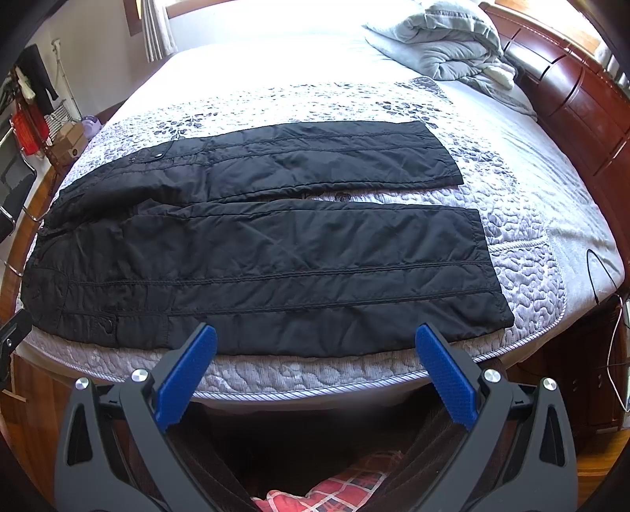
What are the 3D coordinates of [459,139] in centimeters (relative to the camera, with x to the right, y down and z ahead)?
(34.9, -29.3, 45.6)

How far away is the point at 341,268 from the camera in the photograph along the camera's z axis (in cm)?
29.8

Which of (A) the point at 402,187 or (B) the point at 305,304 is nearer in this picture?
(B) the point at 305,304

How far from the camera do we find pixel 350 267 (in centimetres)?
29.9

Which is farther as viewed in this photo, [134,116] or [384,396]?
[134,116]

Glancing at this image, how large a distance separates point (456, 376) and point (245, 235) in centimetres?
29.2

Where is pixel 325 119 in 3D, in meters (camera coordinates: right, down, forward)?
(0.024, -0.316, 0.482)

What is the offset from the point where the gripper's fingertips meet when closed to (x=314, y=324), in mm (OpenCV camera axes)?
(-1, 35, 139)

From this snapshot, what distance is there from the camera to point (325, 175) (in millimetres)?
361

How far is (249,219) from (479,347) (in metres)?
0.362

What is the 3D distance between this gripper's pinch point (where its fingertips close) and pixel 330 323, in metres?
0.144

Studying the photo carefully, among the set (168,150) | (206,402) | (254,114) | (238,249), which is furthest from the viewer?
(254,114)

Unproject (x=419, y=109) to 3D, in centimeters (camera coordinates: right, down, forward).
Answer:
(28.7, -41.4, 52.6)

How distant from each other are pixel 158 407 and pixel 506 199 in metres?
0.567

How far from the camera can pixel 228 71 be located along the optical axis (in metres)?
0.704

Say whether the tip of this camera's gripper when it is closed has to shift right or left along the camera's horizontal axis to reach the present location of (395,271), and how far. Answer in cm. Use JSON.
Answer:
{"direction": "right", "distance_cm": 10.1}

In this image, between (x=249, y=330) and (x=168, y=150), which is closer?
(x=249, y=330)

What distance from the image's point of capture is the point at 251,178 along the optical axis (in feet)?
1.176

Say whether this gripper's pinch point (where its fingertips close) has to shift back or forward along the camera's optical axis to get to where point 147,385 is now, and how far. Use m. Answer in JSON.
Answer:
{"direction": "back", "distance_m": 0.065}

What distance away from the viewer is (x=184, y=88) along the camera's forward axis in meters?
0.649

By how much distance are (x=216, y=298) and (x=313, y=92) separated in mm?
612

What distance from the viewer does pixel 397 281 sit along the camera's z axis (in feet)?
0.952

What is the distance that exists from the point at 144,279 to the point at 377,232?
0.331 m

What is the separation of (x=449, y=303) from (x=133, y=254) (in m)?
0.445

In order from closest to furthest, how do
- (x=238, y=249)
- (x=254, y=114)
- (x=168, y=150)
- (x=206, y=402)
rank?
1. (x=206, y=402)
2. (x=238, y=249)
3. (x=168, y=150)
4. (x=254, y=114)

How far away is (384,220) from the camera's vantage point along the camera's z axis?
1.082ft

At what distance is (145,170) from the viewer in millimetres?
357
